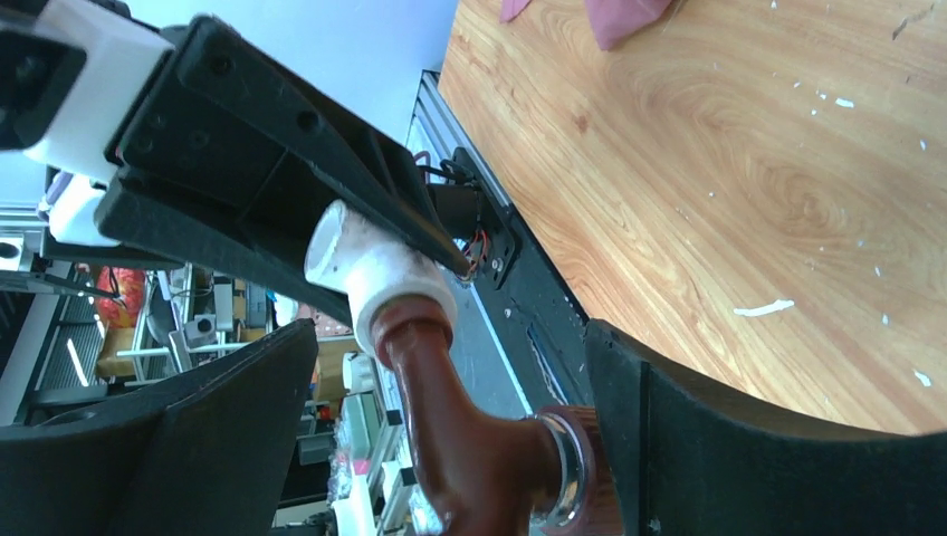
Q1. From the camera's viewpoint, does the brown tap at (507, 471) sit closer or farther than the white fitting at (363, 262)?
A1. Closer.

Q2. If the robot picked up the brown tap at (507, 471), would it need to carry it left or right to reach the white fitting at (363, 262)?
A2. Left.

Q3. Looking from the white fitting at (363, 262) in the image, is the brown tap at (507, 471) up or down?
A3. Down.

